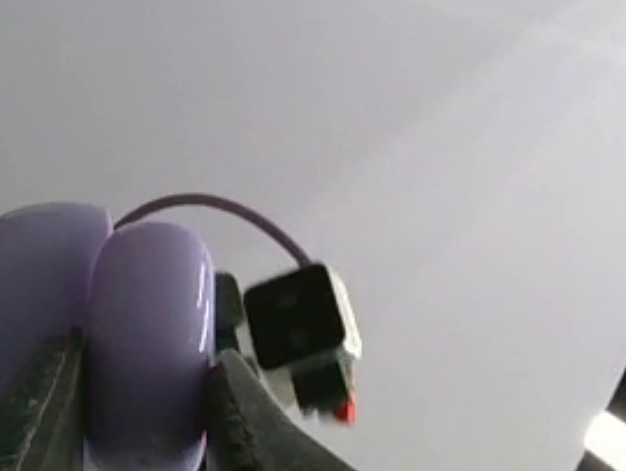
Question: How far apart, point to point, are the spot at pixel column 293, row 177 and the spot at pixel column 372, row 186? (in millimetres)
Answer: 83 millimetres

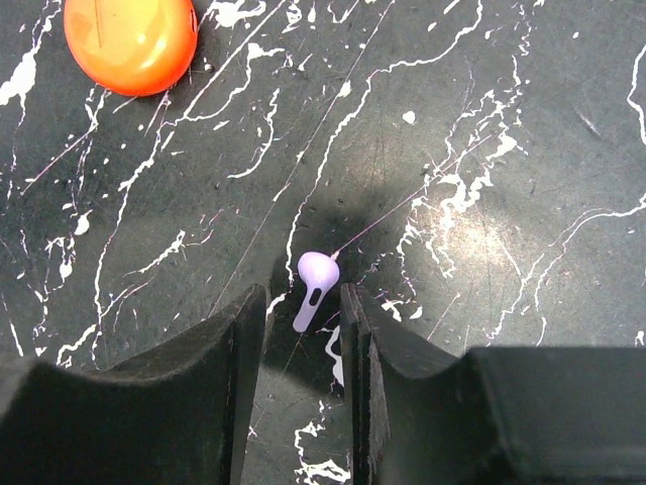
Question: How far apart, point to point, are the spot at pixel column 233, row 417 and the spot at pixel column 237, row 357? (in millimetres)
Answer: 13 millimetres

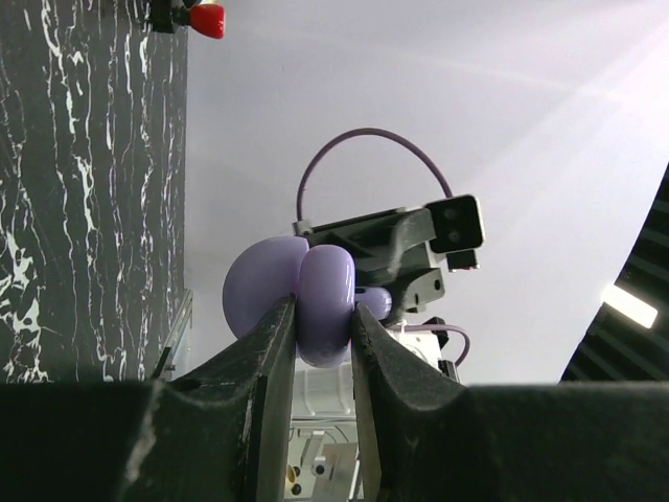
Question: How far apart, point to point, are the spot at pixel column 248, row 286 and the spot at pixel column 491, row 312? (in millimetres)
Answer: 878 millimetres

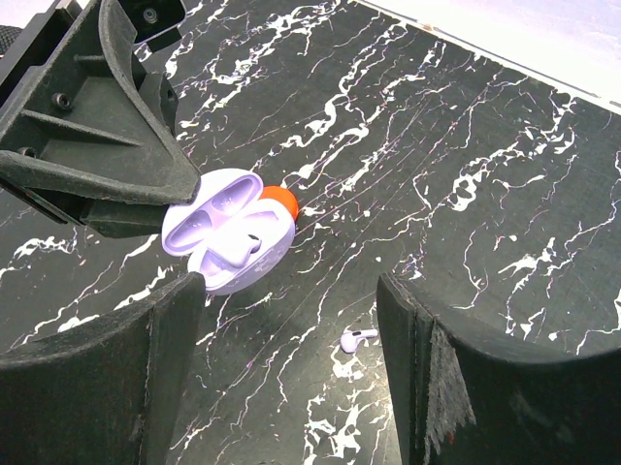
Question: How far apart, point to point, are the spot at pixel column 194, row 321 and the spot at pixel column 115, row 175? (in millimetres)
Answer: 69 millimetres

